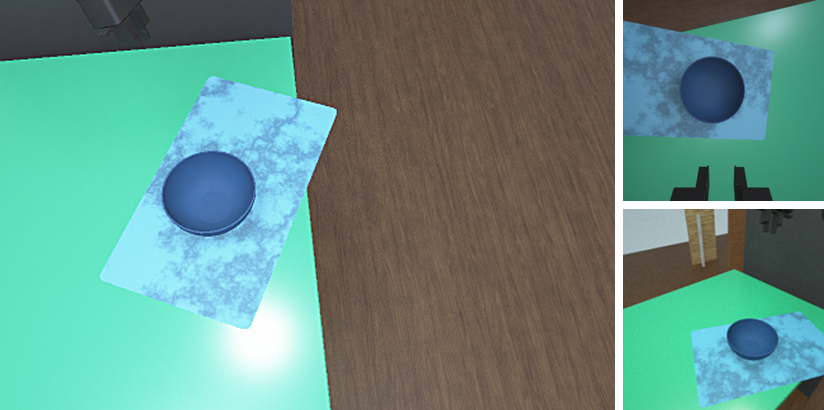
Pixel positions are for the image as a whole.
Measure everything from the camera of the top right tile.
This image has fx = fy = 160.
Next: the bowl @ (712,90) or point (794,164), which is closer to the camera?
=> bowl @ (712,90)
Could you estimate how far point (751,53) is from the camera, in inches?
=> 19.4
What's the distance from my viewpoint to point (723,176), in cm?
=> 48.7
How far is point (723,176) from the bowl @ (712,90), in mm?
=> 264
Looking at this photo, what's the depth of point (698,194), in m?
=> 0.083
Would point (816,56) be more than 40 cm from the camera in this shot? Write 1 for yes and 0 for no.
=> 1
